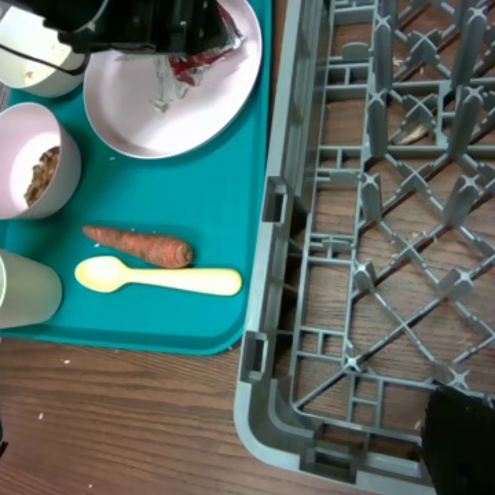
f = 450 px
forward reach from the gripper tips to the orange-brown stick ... 274 mm
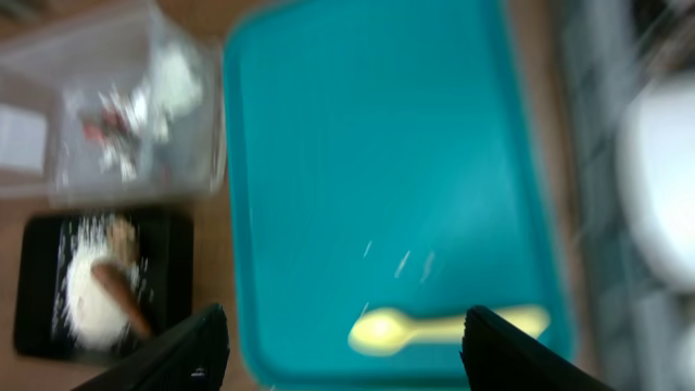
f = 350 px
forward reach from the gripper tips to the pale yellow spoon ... 161 mm
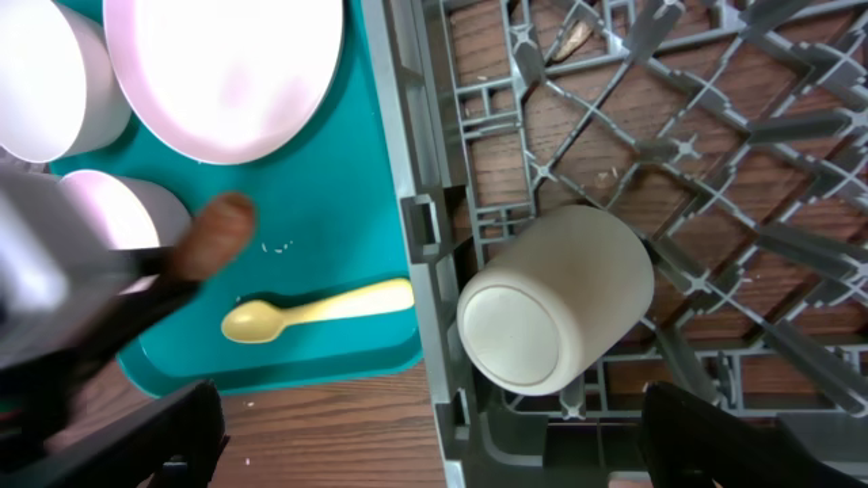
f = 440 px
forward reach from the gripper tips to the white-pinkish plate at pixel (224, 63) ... 261 mm
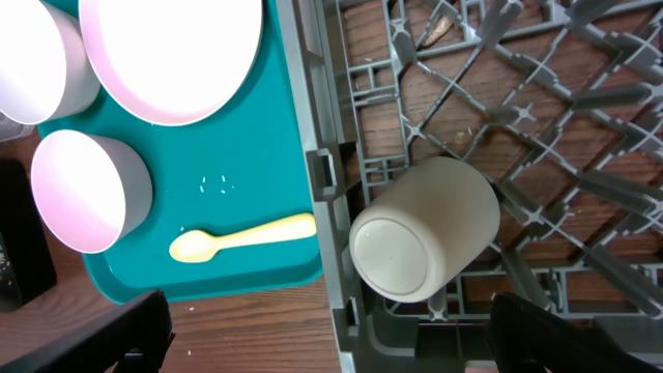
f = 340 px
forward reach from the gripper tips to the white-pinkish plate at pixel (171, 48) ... 261 mm
